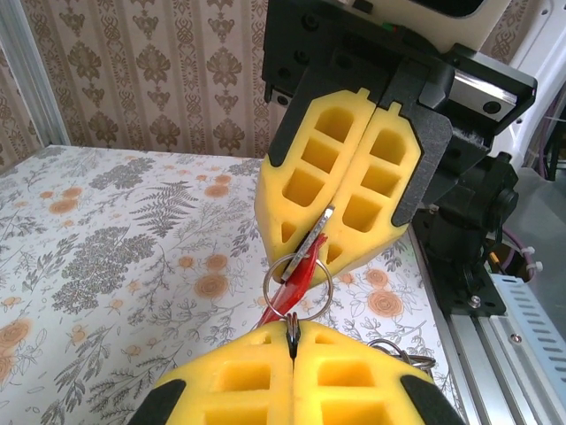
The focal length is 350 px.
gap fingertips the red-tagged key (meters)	0.013
